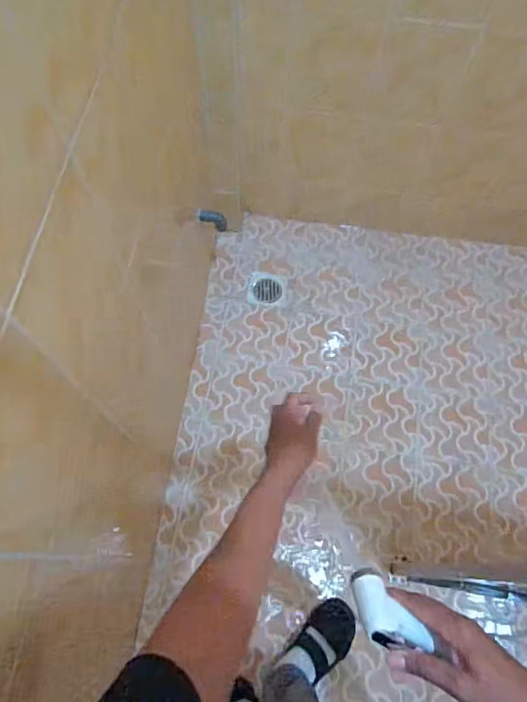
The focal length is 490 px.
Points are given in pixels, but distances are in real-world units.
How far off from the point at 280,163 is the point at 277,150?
4.0cm

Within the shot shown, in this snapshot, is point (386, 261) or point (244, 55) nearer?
point (244, 55)

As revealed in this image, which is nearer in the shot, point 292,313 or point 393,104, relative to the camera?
point 393,104

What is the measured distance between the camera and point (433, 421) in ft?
4.375

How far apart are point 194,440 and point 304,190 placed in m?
0.766

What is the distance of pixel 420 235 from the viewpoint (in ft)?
5.145

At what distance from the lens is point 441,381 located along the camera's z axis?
1371mm

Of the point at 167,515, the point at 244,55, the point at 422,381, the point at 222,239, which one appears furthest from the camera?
the point at 222,239

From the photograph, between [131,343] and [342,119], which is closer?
[131,343]

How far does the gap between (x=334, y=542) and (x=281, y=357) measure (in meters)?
0.512

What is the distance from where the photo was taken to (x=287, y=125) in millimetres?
1246

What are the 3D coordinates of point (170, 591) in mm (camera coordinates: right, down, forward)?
(-223, 578, 1173)

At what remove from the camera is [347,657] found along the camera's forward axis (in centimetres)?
111.0

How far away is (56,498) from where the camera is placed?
0.599 metres

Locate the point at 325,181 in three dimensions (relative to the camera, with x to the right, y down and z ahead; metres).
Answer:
(0.177, -0.482, 1.388)

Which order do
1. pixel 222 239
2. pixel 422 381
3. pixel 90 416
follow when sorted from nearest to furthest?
pixel 90 416
pixel 422 381
pixel 222 239

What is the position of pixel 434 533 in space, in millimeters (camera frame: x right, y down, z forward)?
(425, 454, 1217)

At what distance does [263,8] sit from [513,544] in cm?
137.9

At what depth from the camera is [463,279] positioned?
1.503m

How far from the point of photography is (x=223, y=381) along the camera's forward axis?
1358 millimetres

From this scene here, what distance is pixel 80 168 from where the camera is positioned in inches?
21.49

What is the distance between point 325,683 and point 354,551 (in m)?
0.283

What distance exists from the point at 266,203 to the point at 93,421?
0.937 meters
